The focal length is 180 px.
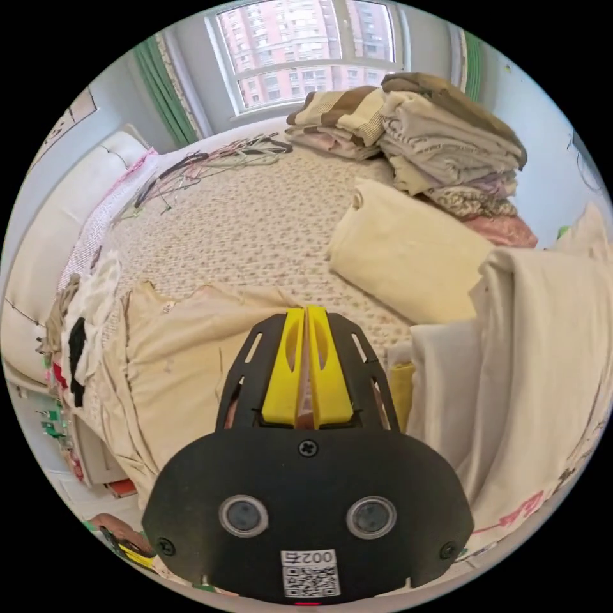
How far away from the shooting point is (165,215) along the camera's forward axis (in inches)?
20.23

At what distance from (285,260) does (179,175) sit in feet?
3.20

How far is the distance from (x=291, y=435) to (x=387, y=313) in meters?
0.26

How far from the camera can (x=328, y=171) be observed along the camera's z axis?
452 millimetres

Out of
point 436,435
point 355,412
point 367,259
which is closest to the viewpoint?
point 355,412

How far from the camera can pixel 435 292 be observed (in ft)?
0.71

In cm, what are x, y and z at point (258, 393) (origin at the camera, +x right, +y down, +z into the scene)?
(-2.0, 3.3, 6.5)

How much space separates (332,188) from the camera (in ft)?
1.36

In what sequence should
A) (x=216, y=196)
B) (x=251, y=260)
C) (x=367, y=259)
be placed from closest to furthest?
(x=367, y=259) → (x=251, y=260) → (x=216, y=196)

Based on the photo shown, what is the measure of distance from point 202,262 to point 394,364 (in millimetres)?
444

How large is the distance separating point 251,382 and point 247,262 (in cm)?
33.1

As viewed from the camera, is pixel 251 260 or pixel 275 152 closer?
pixel 251 260

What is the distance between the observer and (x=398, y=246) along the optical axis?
0.793ft

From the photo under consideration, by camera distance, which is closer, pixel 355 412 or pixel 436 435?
pixel 355 412

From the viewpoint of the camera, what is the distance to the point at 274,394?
0.07 metres

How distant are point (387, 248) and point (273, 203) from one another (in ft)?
1.09

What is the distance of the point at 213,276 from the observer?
0.35 meters

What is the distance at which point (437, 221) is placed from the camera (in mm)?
221

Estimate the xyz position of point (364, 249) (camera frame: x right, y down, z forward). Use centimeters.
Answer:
(8.7, -9.5, 26.3)

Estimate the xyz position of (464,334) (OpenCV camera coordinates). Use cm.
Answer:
(13.2, 2.0, 11.7)

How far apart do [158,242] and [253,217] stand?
1.184 ft

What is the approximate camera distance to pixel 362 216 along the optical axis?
26.5 cm

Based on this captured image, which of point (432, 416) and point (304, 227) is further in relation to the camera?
point (304, 227)
